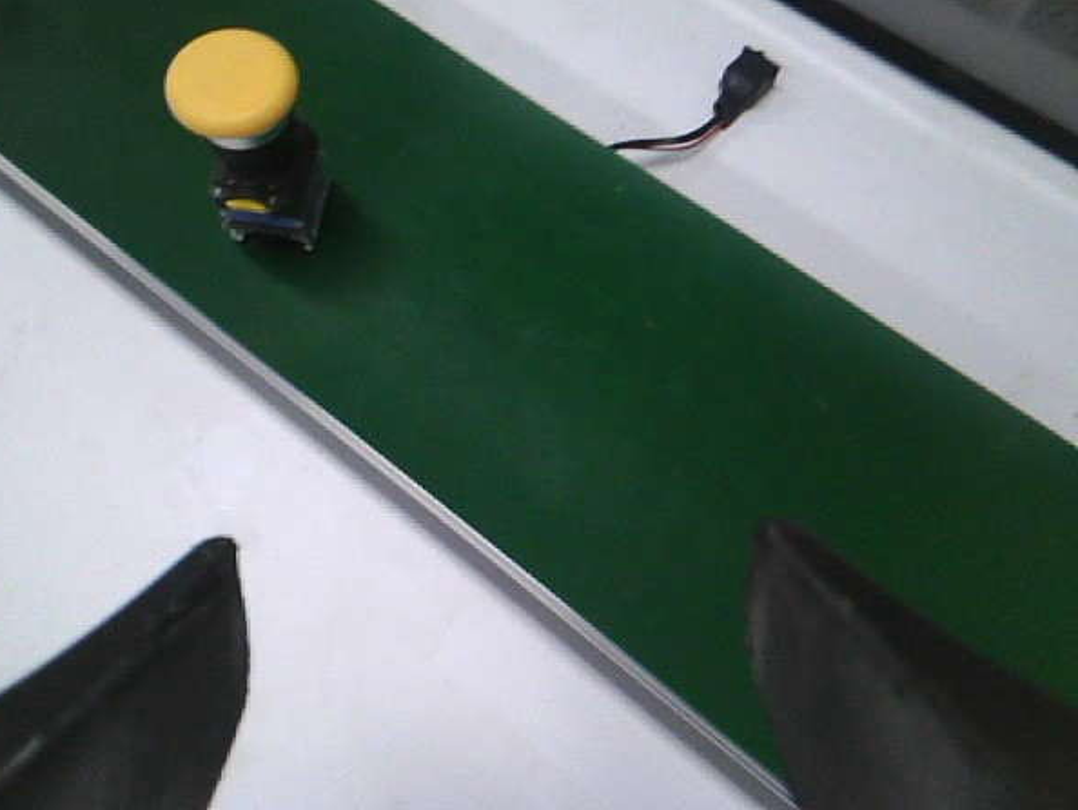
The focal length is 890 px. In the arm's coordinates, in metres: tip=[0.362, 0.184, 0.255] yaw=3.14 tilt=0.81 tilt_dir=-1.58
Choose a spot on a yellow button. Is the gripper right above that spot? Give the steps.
Yellow button: pixel (233, 82)
Going straight down, the gripper lands at: (509, 719)
Gap right in the image ~ -0.069 m
Gap up in the image ~ 0.145 m
Image right, in the arm's axes = (cos(yaw), sin(yaw)) = (cos(3.14), sin(3.14)) = (-1.000, 0.002)
Image up, in the arm's axes = (-sin(yaw), cos(yaw)) = (-0.002, -1.000)
Move = gap right * image right + gap up * image up = -0.069 * (-1.000, 0.002) + 0.145 * (-0.002, -1.000) = (0.069, -0.145) m
New position = tip + move = (0.362, 0.184) + (0.069, -0.145) = (0.431, 0.039) m
Distance to move = sqrt(0.069**2 + (-0.145)**2) = 0.161 m
Lined up (within 0.02 m)? 0.161 >= 0.02, so no
